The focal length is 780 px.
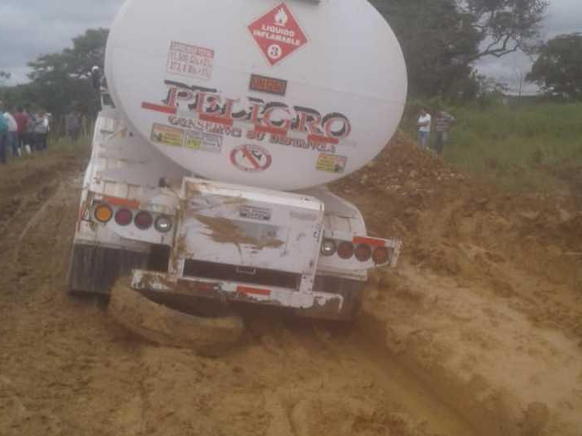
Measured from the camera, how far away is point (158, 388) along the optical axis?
4725 mm

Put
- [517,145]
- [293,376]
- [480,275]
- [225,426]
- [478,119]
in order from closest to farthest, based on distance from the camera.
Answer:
1. [225,426]
2. [293,376]
3. [480,275]
4. [517,145]
5. [478,119]

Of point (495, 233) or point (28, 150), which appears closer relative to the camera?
point (495, 233)

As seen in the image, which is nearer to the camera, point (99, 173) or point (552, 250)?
point (99, 173)

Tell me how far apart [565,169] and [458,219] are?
9.39 ft

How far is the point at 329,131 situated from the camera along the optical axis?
18.8 ft

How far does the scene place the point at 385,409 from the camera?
4981 mm

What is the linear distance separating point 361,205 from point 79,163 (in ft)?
27.9

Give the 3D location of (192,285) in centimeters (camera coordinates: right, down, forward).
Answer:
(-69, 47, 548)

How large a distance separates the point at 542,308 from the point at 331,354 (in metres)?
1.88

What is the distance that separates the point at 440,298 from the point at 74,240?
3078mm

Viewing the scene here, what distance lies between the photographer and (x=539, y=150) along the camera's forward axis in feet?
42.7

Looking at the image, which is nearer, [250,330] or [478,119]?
[250,330]

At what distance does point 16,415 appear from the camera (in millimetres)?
4100

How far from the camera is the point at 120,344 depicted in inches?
219

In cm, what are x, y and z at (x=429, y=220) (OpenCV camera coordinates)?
(167, 2, 951)

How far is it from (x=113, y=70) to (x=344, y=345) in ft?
9.07

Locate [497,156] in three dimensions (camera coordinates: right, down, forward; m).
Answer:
(3.55, -1.05, 13.51)

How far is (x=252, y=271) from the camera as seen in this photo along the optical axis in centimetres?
564

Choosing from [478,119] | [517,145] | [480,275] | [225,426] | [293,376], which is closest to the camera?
[225,426]

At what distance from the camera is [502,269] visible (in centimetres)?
775

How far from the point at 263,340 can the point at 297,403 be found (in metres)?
1.17

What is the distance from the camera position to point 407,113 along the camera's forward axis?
21272 millimetres
